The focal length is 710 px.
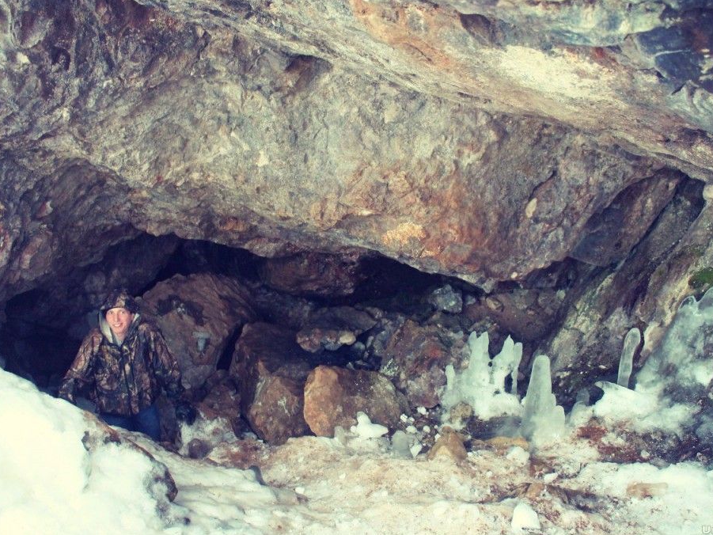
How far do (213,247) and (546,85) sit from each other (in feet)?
14.7

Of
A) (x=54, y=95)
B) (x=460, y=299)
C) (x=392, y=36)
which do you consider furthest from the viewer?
(x=460, y=299)

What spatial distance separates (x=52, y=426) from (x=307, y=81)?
236 cm

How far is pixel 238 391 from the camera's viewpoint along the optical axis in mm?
5986

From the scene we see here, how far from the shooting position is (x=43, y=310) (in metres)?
6.00

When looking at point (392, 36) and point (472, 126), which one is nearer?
point (392, 36)

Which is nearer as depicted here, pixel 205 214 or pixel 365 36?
pixel 365 36

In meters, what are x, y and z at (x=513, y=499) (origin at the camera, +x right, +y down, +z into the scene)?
(0.88, 1.30, 3.96)

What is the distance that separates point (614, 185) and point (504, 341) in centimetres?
166

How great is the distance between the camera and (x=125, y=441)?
3755 millimetres

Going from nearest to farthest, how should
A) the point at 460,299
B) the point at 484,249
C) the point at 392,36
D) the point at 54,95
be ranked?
the point at 392,36, the point at 54,95, the point at 484,249, the point at 460,299

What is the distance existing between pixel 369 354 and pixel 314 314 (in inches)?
30.2

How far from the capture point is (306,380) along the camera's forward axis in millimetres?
5514

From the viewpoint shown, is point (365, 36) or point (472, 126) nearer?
point (365, 36)

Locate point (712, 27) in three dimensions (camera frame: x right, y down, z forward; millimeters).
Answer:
(1163, -784, 2303)

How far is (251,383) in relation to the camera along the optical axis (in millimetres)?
5752

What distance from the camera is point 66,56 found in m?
3.84

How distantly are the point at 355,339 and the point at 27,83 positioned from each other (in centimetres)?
330

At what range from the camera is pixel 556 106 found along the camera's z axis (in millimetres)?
3392

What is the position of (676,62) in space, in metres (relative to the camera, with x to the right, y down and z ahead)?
(1.14, -0.73, 2.51)

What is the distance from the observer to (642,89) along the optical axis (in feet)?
9.31

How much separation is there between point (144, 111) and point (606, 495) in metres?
3.50

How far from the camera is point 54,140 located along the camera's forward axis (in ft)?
14.2
